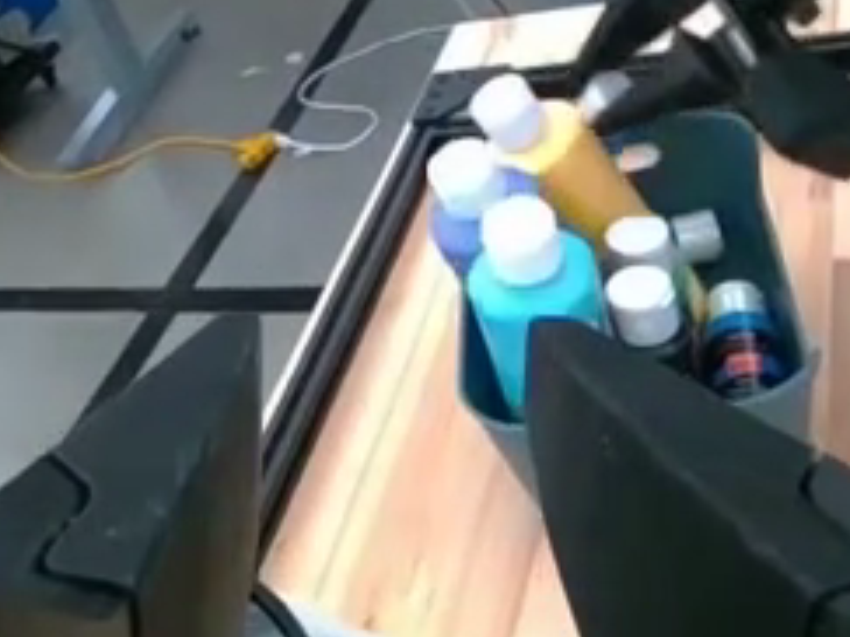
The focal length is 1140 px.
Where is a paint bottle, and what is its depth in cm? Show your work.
Location: (533, 285)
Opposite edges: (476, 320), (598, 278)
Size in pixels = √((598 − 476)² + (320 − 278)²) = 129 px
True size ≈ 5.0 cm
Distance from the camera = focal length × true size ÷ size in pixels = 1140 × 5.0 ÷ 129 = 44.2 cm
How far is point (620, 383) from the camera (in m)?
0.087
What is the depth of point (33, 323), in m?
2.378
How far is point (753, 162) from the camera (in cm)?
55.6
